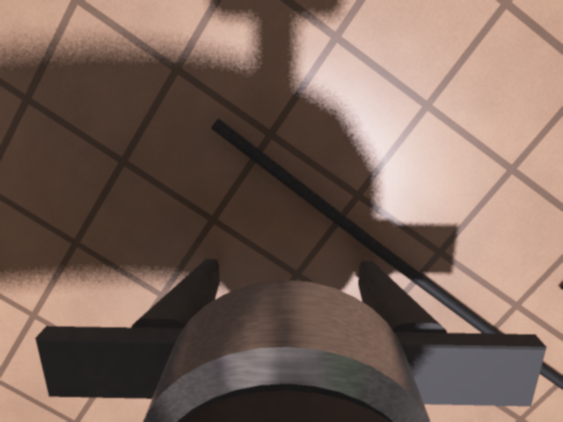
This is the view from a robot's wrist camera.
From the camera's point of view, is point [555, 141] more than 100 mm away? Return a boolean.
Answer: True
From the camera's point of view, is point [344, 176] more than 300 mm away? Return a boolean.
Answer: False
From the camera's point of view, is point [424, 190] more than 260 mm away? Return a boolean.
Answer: False
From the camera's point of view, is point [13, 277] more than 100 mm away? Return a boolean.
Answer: True
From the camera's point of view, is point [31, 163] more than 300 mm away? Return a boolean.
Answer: False
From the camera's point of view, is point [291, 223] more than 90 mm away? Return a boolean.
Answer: True
